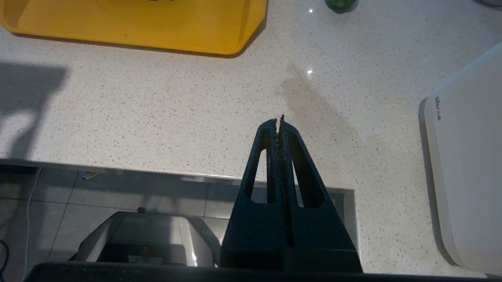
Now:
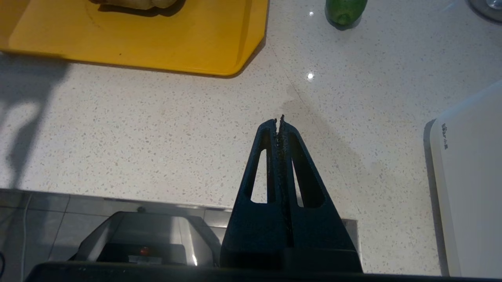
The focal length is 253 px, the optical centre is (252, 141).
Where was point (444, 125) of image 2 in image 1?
[437, 98]
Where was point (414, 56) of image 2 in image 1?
[409, 38]
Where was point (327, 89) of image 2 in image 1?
[325, 68]
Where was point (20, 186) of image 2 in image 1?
[32, 158]
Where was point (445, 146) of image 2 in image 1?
[438, 117]
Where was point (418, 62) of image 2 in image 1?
[413, 43]
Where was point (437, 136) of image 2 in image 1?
[431, 109]
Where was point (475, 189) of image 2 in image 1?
[465, 155]
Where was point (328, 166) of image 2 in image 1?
[327, 139]
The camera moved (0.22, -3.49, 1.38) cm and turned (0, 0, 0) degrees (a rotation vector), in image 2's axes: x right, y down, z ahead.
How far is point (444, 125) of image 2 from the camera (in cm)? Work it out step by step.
Match in image 1: (437, 98)
Lens distortion: small
Corrected for the turn = (437, 98) rotated by (0, 0, 0) degrees = (437, 98)
Shift in y = 98 - 125 = -27 px
Pixels from centre = 98 - 141 = -43 px
Depth = (focal length * move down - pixels from centre * move ahead) / shift = (253 * (-3.49) - (-43) * 1.38) / (-27) = (-882.97 - (-59.34)) / (-27) = -823.63 / (-27) = 30.5 cm
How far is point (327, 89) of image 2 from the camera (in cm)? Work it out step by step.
Match in image 1: (325, 68)
Lens distortion: small
Corrected for the turn = (325, 68) rotated by (0, 0, 0) degrees = (325, 68)
Shift in y = 68 - 89 = -21 px
Pixels from centre = 68 - 141 = -73 px
Depth = (focal length * move down - pixels from centre * move ahead) / shift = (253 * (-3.49) - (-73) * 1.38) / (-21) = (-882.97 - (-100.74)) / (-21) = -782.23 / (-21) = 37.2 cm
